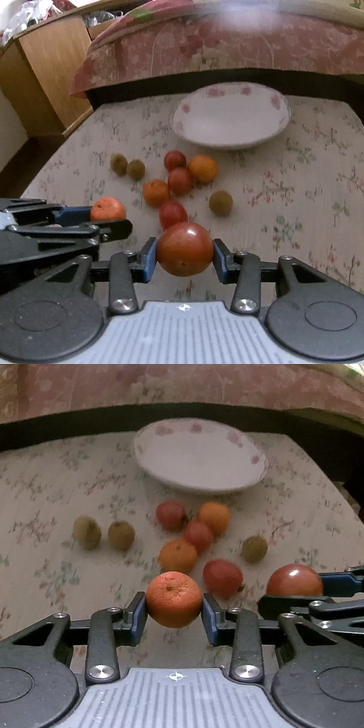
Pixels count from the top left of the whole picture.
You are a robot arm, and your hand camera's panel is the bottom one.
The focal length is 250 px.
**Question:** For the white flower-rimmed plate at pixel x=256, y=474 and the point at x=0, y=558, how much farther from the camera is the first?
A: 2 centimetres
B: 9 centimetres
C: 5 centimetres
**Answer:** B

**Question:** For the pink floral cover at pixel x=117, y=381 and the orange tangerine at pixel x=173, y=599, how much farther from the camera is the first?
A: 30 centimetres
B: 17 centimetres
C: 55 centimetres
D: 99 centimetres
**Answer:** B

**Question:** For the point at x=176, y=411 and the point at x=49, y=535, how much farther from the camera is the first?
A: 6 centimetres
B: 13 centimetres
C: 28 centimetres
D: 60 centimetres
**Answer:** B

